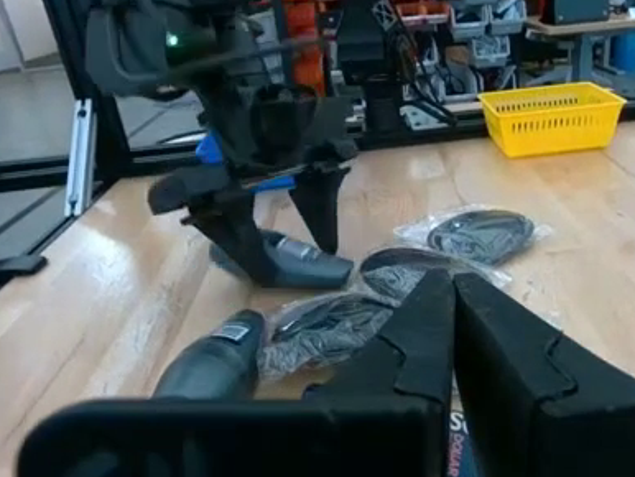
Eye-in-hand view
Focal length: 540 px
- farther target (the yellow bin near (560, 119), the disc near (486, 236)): The yellow bin
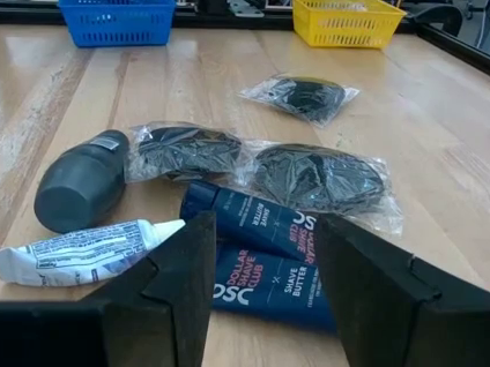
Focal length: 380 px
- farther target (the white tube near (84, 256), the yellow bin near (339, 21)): The yellow bin
